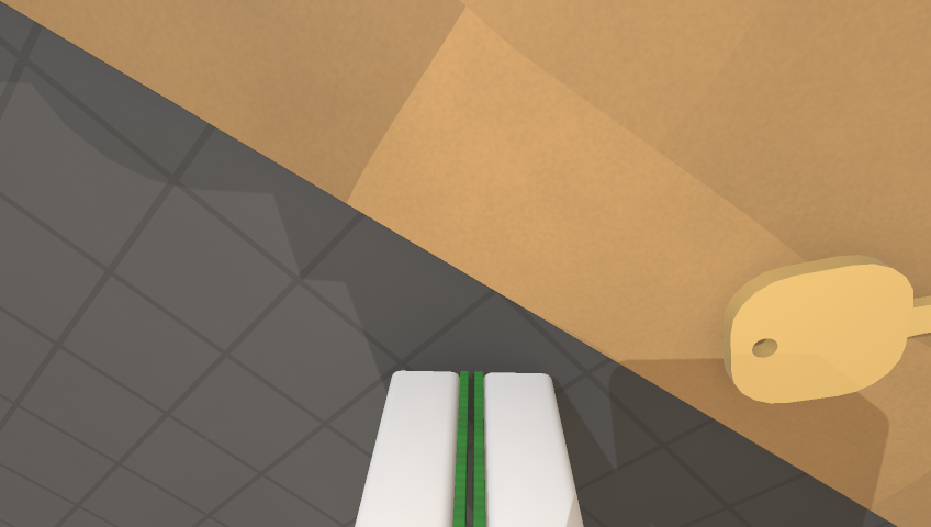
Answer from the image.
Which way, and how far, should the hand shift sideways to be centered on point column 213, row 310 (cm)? left by 5.0
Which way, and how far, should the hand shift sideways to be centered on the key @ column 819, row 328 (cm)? right by 5.7
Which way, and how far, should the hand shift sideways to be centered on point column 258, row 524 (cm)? left by 5.6
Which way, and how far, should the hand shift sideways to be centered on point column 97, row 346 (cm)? left by 7.8
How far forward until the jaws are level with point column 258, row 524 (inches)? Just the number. 0.2
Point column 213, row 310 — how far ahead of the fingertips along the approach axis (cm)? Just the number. 0.6
